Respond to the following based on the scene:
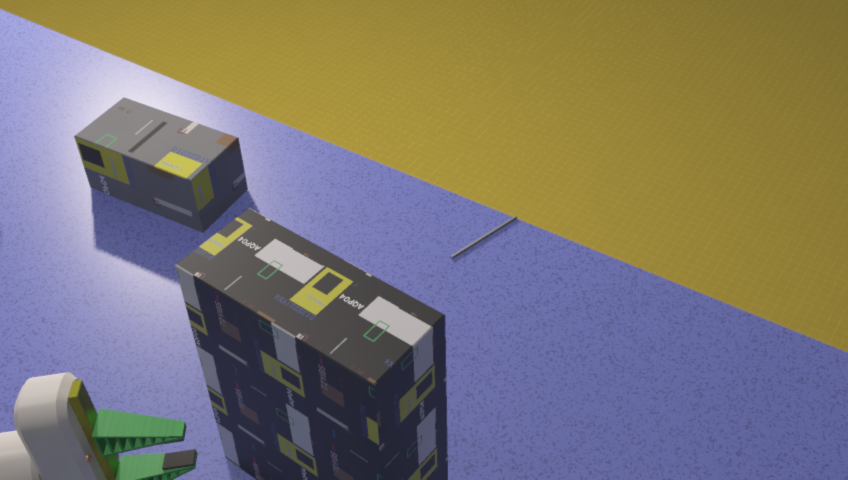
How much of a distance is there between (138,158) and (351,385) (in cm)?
44.9

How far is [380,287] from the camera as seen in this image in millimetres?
642

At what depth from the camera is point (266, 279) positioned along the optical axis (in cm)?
64.9

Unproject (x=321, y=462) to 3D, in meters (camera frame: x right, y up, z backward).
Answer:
(-0.067, -0.145, -0.694)

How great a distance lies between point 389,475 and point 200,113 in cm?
58.2

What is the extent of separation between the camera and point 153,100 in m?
1.140

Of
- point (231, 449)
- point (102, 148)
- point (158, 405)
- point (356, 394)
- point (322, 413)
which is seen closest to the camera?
point (356, 394)

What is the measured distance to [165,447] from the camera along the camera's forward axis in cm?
81.2

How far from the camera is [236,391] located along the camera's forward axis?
0.715 metres

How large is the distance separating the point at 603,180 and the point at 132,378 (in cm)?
158.2

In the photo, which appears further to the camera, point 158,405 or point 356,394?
point 158,405

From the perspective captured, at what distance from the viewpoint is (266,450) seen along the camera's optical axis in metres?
0.742

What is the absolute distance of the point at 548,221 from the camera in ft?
7.237

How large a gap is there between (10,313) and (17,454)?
0.321 m

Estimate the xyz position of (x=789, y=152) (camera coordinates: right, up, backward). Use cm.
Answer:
(80.7, 19.3, -234.9)

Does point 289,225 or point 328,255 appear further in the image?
point 289,225

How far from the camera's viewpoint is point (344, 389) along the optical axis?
24.14 inches
